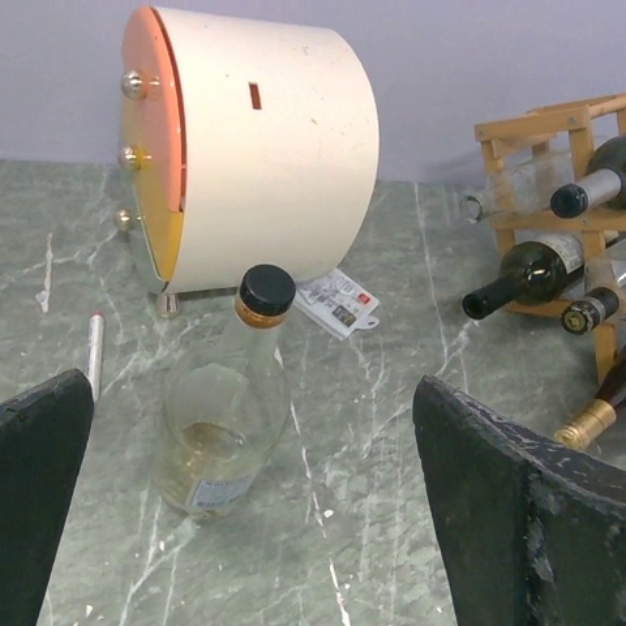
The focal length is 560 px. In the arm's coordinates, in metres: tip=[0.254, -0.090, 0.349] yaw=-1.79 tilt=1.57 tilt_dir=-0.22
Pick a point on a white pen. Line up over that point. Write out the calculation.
White pen: at (95, 346)
Going straight down, the gripper lands at: (142, 625)
Gap right in the image ≈ -0.078 m
Gap up in the image ≈ 0.229 m
Image right, in the arm's axes = (cos(yaw), sin(yaw)) = (cos(-1.79), sin(-1.79)) = (-0.217, -0.976)
Image up, in the arm's axes = (-sin(yaw), cos(yaw)) = (0.976, -0.217)
Move = gap right · image right + gap up · image up = -0.078 · (-0.217, -0.976) + 0.229 · (0.976, -0.217) = (0.240, 0.026) m
Target = tip + move = (0.254, -0.090) + (0.240, 0.026) = (0.494, -0.064) m
Length of the move = √(0.240² + 0.026²) = 0.241 m
Lined up already (within 0.02 m)? 0.241 ≥ 0.02, so no
